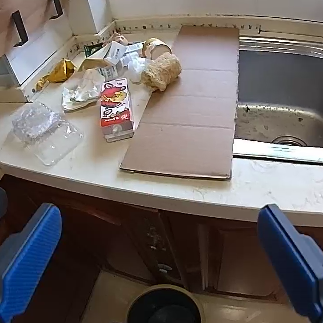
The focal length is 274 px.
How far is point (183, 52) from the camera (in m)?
0.64
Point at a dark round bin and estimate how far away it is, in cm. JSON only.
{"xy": [163, 319], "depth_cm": 83.2}
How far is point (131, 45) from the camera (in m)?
0.67
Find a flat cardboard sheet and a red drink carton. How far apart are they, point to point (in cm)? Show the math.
Flat cardboard sheet: at (189, 105), depth ≈ 49.3 cm
Red drink carton: at (116, 109), depth ≈ 46.9 cm
Offset in the image plane ≈ 12.9 cm
Depth offset = 49.3 - 46.9 = 2.4 cm
Distance = sqrt(offset in the image plane^2 + depth offset^2) = sqrt(12.9^2 + 2.4^2) = 13.1 cm
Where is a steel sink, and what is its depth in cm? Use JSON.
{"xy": [300, 100], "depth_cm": 70.1}
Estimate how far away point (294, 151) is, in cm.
38.6
